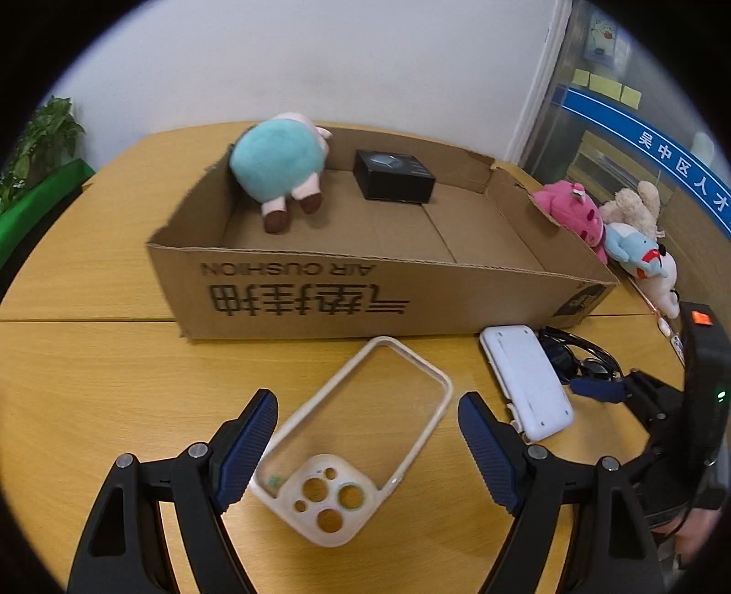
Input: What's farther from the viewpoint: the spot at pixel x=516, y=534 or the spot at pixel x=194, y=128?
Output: The spot at pixel x=194, y=128.
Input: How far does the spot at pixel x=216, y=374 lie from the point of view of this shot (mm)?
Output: 177 millimeters.
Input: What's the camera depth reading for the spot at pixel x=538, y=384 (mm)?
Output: 192 millimeters.
